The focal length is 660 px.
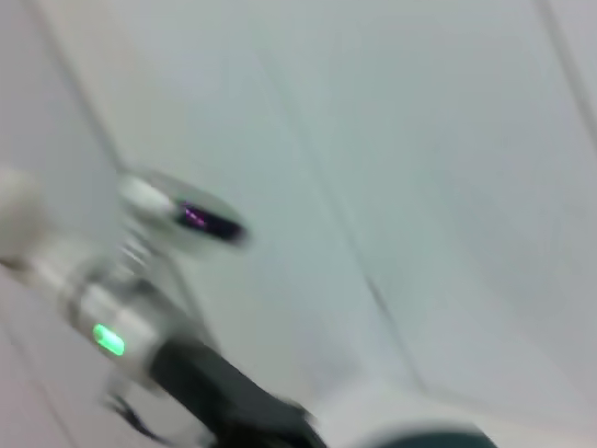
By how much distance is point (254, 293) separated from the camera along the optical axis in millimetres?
1138

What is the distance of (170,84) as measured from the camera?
3.411ft

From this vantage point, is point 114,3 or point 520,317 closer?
point 520,317

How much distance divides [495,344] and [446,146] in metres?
0.214

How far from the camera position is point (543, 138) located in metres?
0.517

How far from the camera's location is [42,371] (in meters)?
1.383

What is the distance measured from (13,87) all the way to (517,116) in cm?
113.1

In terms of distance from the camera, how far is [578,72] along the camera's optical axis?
0.467 metres

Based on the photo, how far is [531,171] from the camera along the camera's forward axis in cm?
54.0

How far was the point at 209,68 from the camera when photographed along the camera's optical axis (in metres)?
0.914

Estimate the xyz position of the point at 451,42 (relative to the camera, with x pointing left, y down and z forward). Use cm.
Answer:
(-12.6, -14.9, 54.8)

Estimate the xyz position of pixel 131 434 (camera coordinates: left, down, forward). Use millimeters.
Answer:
(360, 455, 1444)

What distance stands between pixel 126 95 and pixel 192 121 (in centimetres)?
23.8

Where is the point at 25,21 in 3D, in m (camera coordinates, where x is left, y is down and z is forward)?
(0.551, -0.410, 1.355)

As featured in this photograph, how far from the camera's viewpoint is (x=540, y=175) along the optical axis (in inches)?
21.03

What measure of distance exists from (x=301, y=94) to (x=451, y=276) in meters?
0.267

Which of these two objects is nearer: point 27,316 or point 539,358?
point 539,358

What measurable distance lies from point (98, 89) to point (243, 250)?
487 mm

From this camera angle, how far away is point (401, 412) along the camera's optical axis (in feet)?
2.765

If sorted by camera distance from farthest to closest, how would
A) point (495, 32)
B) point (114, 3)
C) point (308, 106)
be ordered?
1. point (114, 3)
2. point (308, 106)
3. point (495, 32)

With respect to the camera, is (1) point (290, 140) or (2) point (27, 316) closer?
(1) point (290, 140)

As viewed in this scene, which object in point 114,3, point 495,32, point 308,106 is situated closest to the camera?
point 495,32

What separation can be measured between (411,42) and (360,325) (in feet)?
1.392
